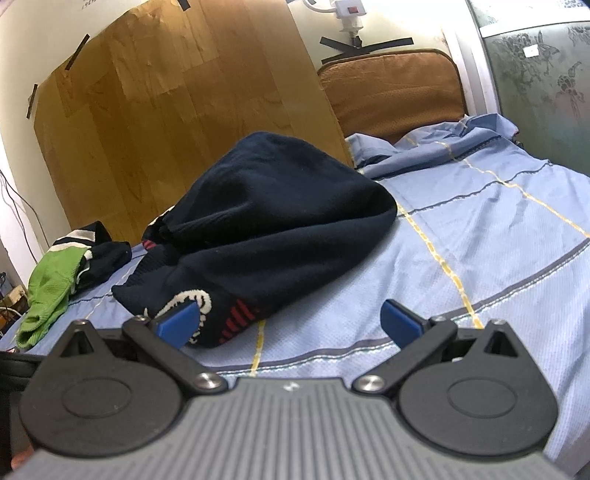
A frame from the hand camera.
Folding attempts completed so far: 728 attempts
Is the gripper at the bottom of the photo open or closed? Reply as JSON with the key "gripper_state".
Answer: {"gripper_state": "open"}
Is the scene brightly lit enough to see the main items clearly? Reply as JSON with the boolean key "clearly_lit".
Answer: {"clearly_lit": true}
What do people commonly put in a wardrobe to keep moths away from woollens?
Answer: Cedar blocks or mothballs
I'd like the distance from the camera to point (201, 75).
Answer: approximately 43.6 cm
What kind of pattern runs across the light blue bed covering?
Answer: It has yellow and dark stripes running across it.
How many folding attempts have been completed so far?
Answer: So far, 728 attempts have been completed.
